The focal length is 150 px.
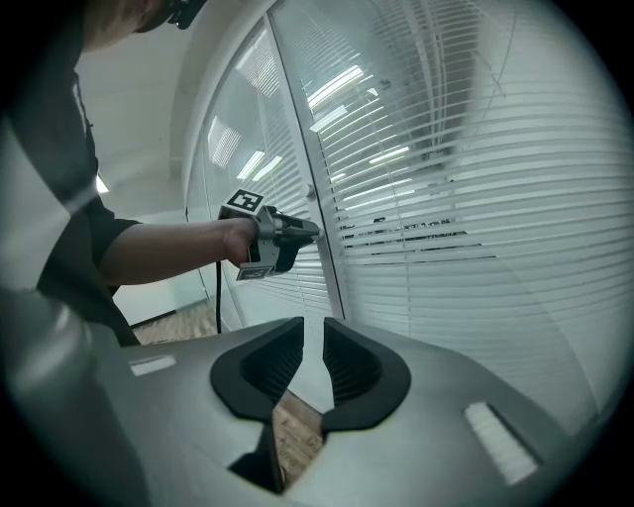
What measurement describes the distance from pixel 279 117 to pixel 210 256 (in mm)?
412

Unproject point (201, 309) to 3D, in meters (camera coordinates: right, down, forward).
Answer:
(-1.991, 1.013, 2.097)

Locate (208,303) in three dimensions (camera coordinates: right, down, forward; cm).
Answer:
(-196.3, 95.5, 226.8)

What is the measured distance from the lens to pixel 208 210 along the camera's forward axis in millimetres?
901

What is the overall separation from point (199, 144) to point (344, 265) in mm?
1593

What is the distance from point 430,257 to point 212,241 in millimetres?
345

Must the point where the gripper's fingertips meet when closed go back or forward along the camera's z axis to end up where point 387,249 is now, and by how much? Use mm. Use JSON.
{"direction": "forward", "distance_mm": 148}

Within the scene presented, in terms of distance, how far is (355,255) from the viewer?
29.8 centimetres

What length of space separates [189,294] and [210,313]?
719 mm

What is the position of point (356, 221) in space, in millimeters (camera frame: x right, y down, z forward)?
(75, -57, 282)

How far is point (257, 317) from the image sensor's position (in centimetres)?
68.9

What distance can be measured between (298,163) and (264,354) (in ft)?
1.212

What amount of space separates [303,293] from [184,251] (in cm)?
30.8

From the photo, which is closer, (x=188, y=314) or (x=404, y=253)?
(x=404, y=253)

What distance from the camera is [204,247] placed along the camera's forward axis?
0.192m

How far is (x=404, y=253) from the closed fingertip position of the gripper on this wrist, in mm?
211

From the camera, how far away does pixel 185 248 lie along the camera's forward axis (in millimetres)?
175

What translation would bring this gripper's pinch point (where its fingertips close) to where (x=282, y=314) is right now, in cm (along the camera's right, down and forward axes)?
(-12.0, 18.1, 41.0)

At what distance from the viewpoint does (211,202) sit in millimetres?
829

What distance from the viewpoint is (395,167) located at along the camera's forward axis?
0.717 ft

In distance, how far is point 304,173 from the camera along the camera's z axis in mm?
322

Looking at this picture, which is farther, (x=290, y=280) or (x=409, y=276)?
(x=290, y=280)

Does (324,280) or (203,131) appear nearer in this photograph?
(324,280)

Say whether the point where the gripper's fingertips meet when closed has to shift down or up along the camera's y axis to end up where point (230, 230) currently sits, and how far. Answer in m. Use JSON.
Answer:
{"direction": "up", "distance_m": 0.084}

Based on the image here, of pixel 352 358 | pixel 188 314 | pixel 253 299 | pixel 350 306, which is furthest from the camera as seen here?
pixel 188 314

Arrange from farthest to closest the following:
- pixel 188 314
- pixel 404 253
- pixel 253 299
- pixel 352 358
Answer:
pixel 188 314 > pixel 253 299 > pixel 404 253 > pixel 352 358

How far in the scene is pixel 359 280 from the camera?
0.303 metres
